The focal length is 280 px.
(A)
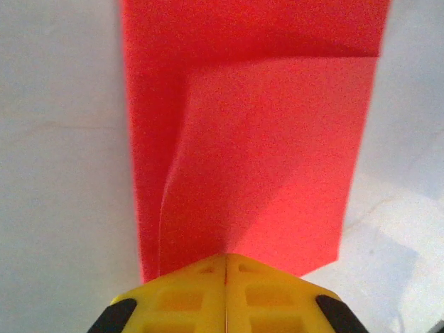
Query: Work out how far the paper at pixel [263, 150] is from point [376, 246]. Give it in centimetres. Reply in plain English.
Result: The distance separating the paper at pixel [263, 150] and point [376, 246] is roughly 12.6 centimeters.
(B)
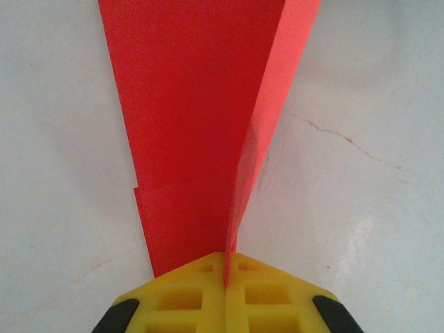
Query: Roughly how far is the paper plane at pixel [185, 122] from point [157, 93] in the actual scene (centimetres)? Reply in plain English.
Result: The distance separating the paper plane at pixel [185, 122] and point [157, 93] is roughly 1.6 centimeters.
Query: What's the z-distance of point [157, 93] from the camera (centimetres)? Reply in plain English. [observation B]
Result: The depth of point [157, 93] is 11.2 centimeters.
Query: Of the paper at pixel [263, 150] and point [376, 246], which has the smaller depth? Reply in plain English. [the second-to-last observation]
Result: Between the paper at pixel [263, 150] and point [376, 246], the one that comes first in depth is the paper at pixel [263, 150].
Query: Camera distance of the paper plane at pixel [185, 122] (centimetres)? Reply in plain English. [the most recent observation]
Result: Seen from the camera, the paper plane at pixel [185, 122] lies at a depth of 11.0 centimeters.
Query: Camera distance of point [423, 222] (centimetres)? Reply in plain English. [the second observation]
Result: Looking through the camera, point [423, 222] is about 10.9 centimeters away.
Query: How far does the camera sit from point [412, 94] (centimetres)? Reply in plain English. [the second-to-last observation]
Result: Point [412, 94] lies at roughly 12.9 centimeters from the camera.
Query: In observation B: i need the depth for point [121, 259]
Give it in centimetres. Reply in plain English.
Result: The camera's distance to point [121, 259] comes out to 9.5 centimeters.
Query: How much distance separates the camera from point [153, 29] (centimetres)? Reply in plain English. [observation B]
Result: The scene depth at point [153, 29] is 11.9 centimeters.
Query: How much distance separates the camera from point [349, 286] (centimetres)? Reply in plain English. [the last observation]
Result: Point [349, 286] lies at roughly 10.0 centimeters from the camera.
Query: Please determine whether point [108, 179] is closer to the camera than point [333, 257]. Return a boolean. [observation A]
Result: True
